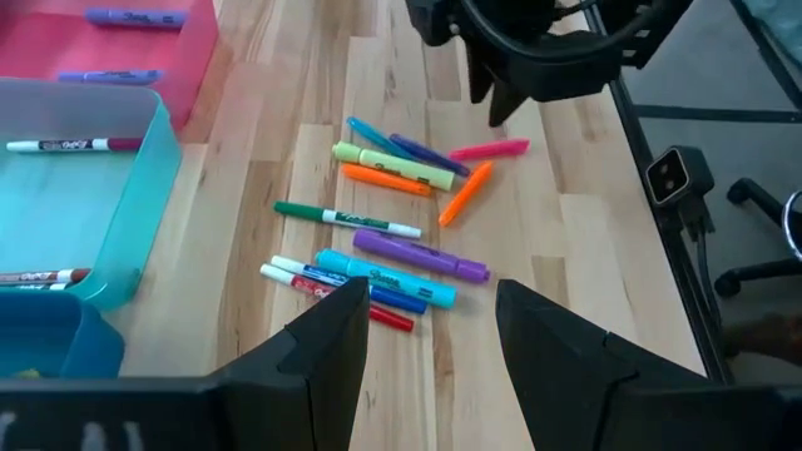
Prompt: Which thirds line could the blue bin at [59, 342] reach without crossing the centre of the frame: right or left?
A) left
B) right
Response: A)

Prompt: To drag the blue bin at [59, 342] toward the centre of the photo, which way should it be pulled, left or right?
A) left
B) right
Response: B)

